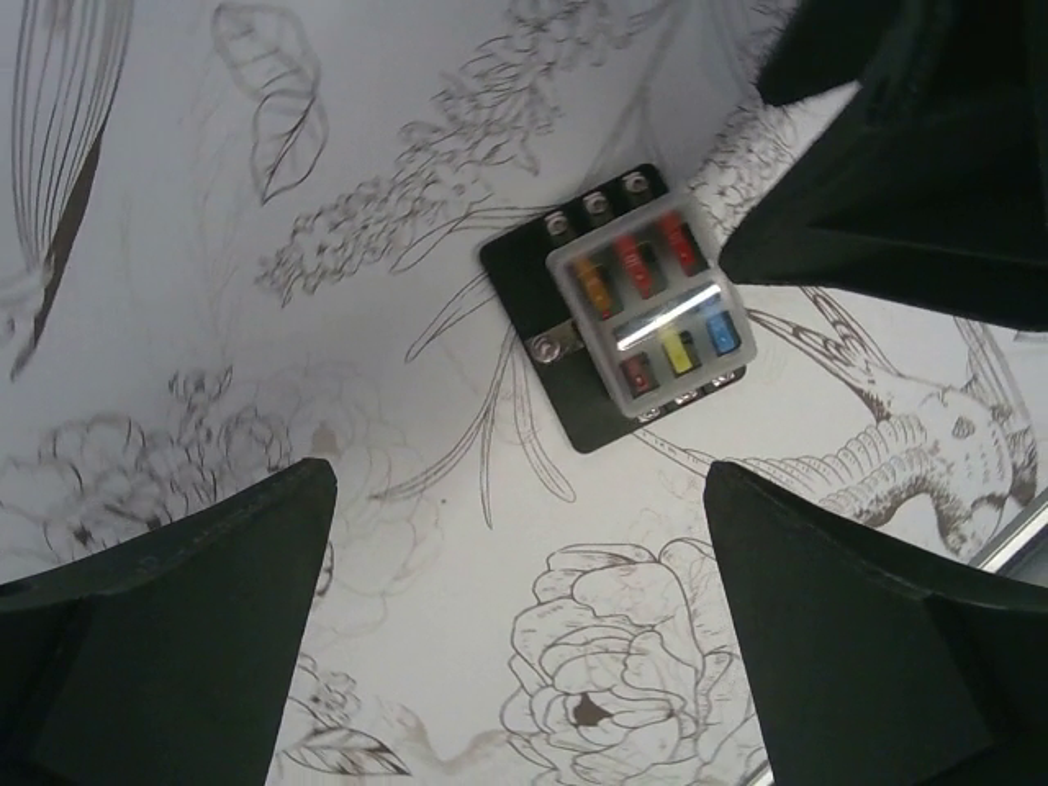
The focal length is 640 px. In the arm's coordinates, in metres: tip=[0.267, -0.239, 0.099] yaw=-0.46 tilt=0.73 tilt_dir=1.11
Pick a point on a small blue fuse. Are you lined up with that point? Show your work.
Small blue fuse: at (722, 328)
Where the gripper would land if it went straight down: (507, 407)
Gap right in the image ≈ 0.071 m
Gap up in the image ≈ 0.031 m
Image right, in the arm's axes = (cos(yaw), sin(yaw)) = (cos(-0.46), sin(-0.46)) = (0.896, -0.444)
Image up, in the arm's axes = (-sin(yaw), cos(yaw)) = (0.444, 0.896)
Move = gap right × image right + gap up × image up = 0.071 × (0.896, -0.444) + 0.031 × (0.444, 0.896) = (0.077, -0.004) m
Target = tip + move = (0.267, -0.239) + (0.077, -0.004) = (0.344, -0.243) m
Distance to move = √(0.077² + (-0.004)²) = 0.077 m
Lined up (within 0.02 m)? 0.077 ≥ 0.02, so no
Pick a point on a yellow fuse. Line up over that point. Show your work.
Yellow fuse: at (675, 347)
Where the gripper would land if it went straight down: (507, 407)
Gap right in the image ≈ 0.055 m
Gap up in the image ≈ 0.024 m
Image right, in the arm's axes = (cos(yaw), sin(yaw)) = (cos(-0.46), sin(-0.46)) = (0.896, -0.444)
Image up, in the arm's axes = (-sin(yaw), cos(yaw)) = (0.444, 0.896)
Move = gap right × image right + gap up × image up = 0.055 × (0.896, -0.444) + 0.024 × (0.444, 0.896) = (0.060, -0.003) m
Target = tip + move = (0.267, -0.239) + (0.060, -0.003) = (0.327, -0.242) m
Distance to move = √(0.060² + (-0.003)²) = 0.060 m
Lined up already (within 0.02 m)? 0.060 ≥ 0.02, so no
